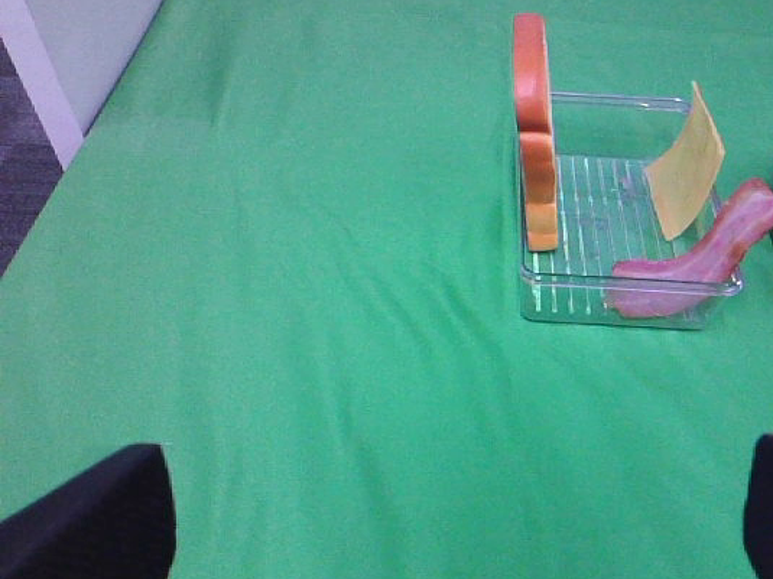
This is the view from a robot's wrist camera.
### In this wrist-cam shot, is the bacon near (749, 214) on the left or the right side of the fingers?
Right.

